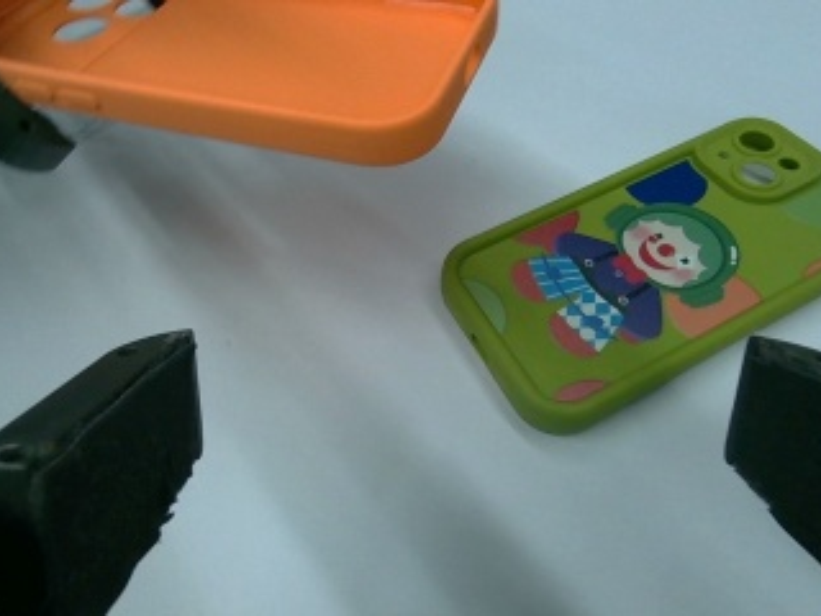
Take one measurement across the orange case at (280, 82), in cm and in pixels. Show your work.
Physical span ~ 12.2 cm
Edges: (6, 82), (468, 82)
Apparent span = 468 - 6 = 462 px
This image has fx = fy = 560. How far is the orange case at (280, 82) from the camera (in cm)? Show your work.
Distance = focal length * physical span / apparent span = 560 * 12.2 / 462 = 14.8 cm
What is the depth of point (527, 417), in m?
0.17
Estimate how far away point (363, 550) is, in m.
0.16
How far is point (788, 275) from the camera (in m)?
0.18
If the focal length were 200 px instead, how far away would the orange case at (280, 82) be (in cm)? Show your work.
Distance = focal length * physical span / apparent span = 200 * 12.2 / 462 = 5.3 cm
